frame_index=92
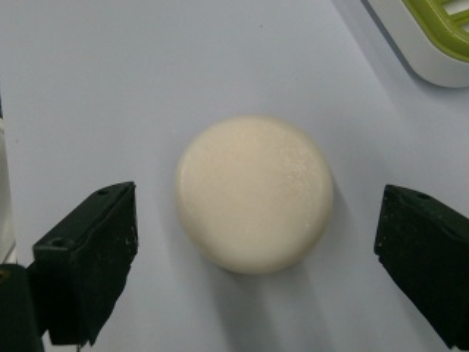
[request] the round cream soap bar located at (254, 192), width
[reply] I'd say 61 millimeters.
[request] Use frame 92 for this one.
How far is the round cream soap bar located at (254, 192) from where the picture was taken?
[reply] About 121 millimeters from the camera.
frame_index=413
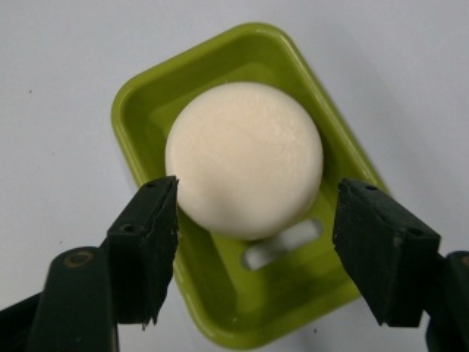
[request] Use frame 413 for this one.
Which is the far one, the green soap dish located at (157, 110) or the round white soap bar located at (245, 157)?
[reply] It would be the green soap dish.
